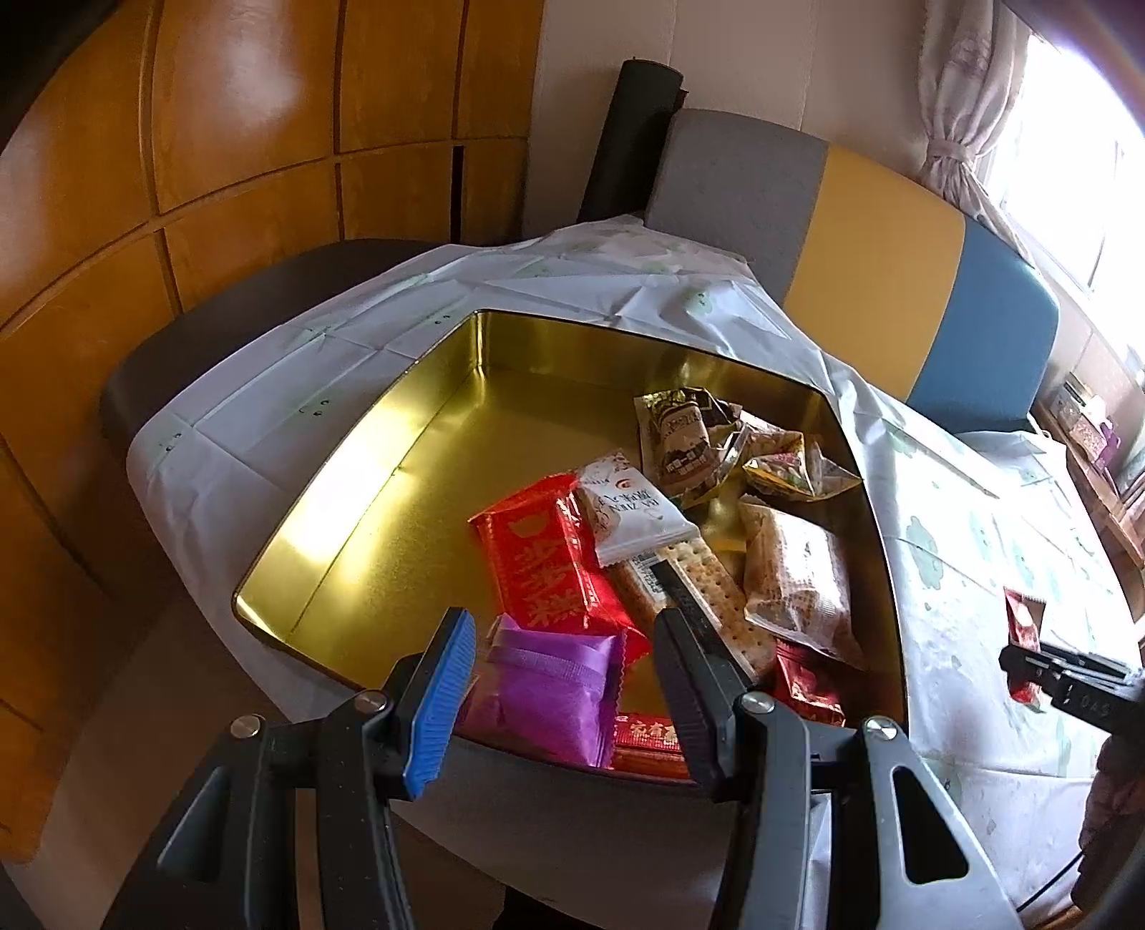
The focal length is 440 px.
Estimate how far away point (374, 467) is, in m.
0.232
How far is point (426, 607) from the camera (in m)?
0.201
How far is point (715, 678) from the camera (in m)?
0.083
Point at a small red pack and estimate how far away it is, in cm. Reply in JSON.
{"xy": [538, 544], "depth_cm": 20.2}
